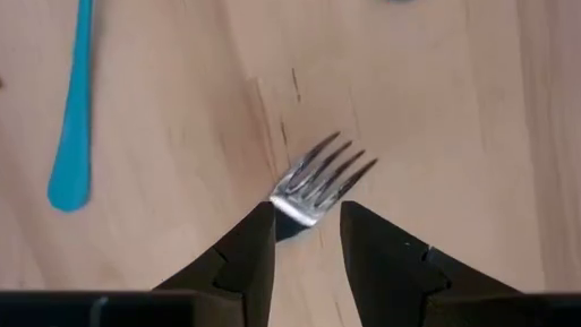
The distance from the camera to the surface at (360,184) comes out to 6.6 inches.
A straight line from the surface at (470,205) to the surface at (505,180) would be 0.7 inches long.
The depth of the surface at (32,46) is 6.4 inches.
